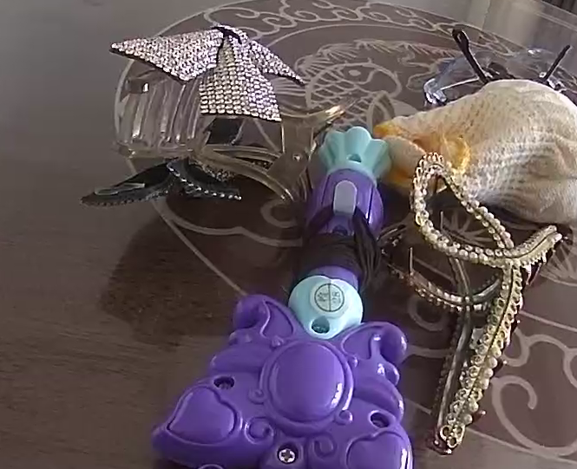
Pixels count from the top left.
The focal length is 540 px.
Question: depth of pixel 128,296
[inches] Answer in JSON.
Answer: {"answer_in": 5.5}

Question: Is distance camera to pixel 180,408 smaller than 8.7 inches? Answer in JSON.
Answer: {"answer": true}

Question: In terms of distance to the camera, which is greater: pixel 501,160 or pixel 143,190? Answer in JSON.
Answer: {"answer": "pixel 501,160"}

Question: Let me know the depth of pixel 196,351. [inches] Answer in JSON.
Answer: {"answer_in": 5.2}

Question: How far from the camera would you say pixel 17,237 is? [inches] Answer in JSON.
Answer: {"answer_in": 5.8}

Question: How far would I have to move to get from pixel 486,29 to pixel 128,296 in a straight line? [inches] Answer in JSON.
Answer: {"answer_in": 14.0}

